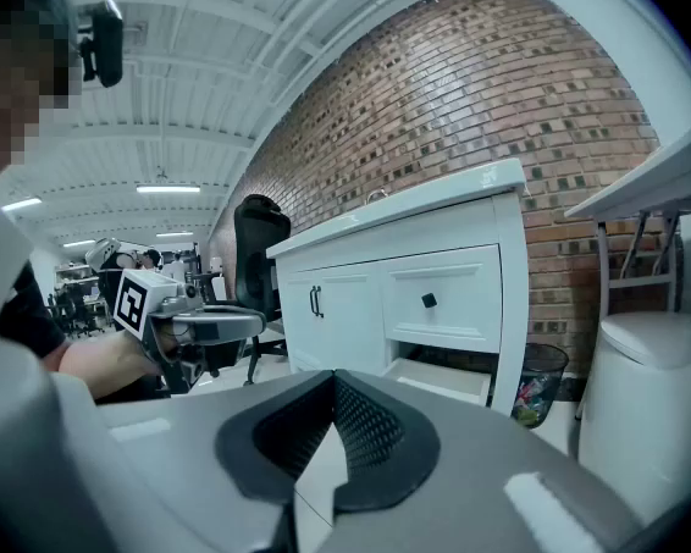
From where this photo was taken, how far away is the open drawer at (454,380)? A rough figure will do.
Maybe 40 centimetres.

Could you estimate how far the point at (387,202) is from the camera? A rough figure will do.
41 centimetres, roughly.

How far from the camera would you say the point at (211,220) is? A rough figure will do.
The depth is 391 centimetres.

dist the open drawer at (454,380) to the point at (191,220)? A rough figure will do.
My estimate is 567 centimetres.

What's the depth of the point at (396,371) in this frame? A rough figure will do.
Roughly 48 centimetres.

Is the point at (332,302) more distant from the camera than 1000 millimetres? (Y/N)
N

